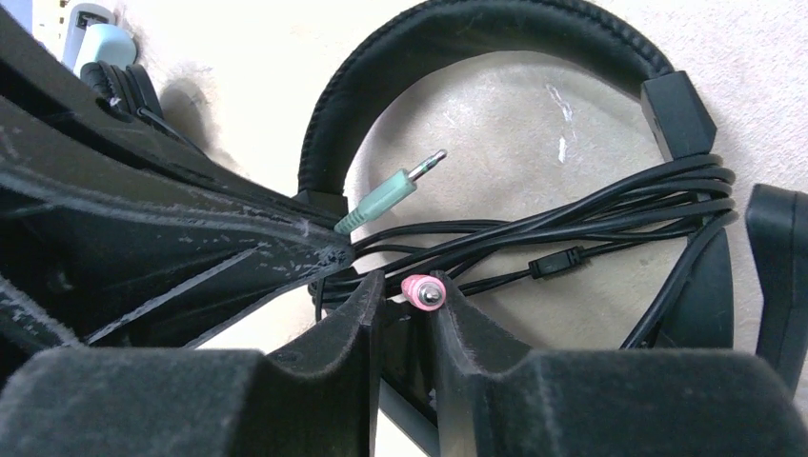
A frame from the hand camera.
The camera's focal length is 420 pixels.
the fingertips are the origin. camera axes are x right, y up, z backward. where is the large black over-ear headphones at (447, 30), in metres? 0.015, 0.092, -0.004
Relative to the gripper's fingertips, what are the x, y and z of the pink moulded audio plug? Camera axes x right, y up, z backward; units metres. 0.005, 0.001, 0.030
